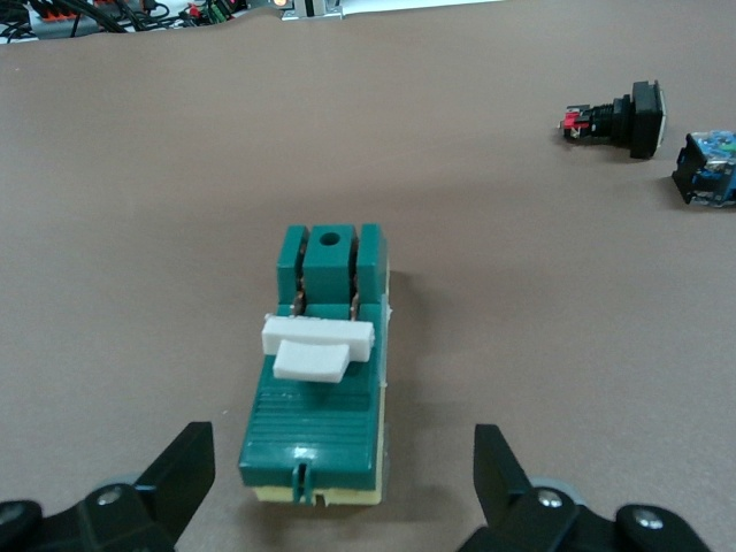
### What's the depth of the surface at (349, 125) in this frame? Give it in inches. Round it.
14 inches

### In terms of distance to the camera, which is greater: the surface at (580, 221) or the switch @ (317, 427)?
the surface at (580, 221)

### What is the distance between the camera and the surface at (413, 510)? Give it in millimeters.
152 millimeters

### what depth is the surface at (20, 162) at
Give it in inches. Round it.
14 inches

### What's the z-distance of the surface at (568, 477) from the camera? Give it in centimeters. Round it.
16 centimeters

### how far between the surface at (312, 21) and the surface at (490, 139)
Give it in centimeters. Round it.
38 centimeters

